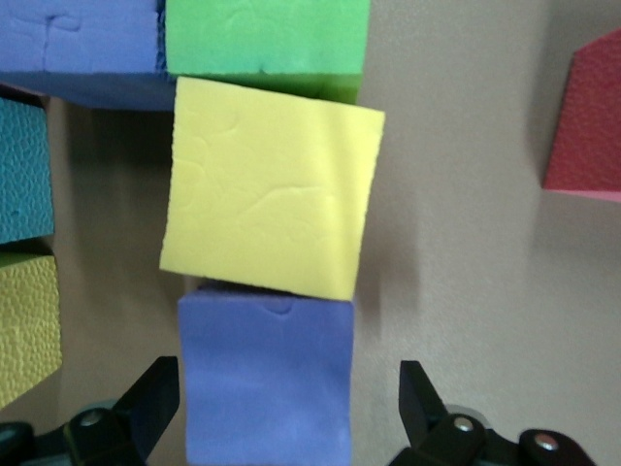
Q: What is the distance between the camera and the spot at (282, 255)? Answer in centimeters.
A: 11.6 centimeters
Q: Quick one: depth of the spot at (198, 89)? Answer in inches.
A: 4.3 inches
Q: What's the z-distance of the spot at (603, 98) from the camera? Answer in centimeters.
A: 13.8 centimeters
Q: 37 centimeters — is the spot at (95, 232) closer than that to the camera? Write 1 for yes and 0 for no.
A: 1
